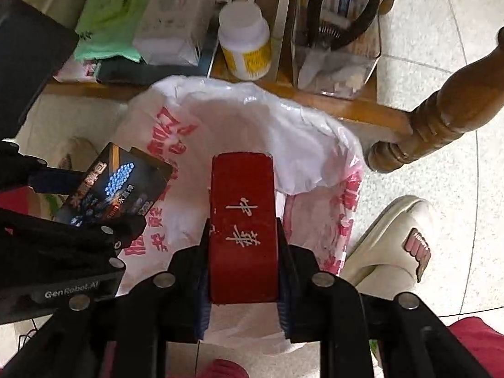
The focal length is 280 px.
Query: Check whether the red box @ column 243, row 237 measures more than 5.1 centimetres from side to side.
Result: No
